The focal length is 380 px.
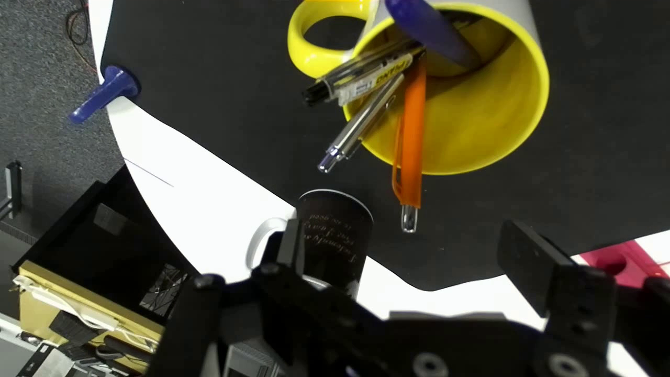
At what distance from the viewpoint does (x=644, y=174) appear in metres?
0.273

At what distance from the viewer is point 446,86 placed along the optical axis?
241mm

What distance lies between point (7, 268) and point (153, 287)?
206.7 cm

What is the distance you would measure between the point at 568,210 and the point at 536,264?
21.8cm

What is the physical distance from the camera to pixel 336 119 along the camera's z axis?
0.309 meters

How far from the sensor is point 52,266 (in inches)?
43.19

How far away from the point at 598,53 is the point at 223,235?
1.462ft

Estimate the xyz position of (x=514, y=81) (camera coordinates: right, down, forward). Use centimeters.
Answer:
(8.6, -5.2, 18.1)

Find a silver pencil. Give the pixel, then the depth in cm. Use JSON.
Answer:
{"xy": [362, 123], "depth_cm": 17.8}

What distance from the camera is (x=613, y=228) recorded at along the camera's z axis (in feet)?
1.043

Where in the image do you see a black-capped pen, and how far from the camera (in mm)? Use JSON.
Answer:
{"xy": [361, 75], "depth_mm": 154}

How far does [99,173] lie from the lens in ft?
6.307

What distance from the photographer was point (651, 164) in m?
0.266

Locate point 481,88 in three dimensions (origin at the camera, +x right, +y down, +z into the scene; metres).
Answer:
(0.083, -0.058, 0.216)

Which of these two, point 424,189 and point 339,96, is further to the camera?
point 424,189

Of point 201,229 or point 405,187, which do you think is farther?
point 201,229

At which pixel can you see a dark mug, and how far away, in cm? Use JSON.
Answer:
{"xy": [338, 235], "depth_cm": 34.3}

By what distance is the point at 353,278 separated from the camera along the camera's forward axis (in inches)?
12.77

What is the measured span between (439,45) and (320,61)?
0.054m

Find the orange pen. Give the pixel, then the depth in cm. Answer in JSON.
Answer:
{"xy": [413, 141], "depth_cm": 17.9}

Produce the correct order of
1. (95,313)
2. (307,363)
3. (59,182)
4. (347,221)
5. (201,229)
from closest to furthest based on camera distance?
(307,363) < (347,221) < (201,229) < (95,313) < (59,182)
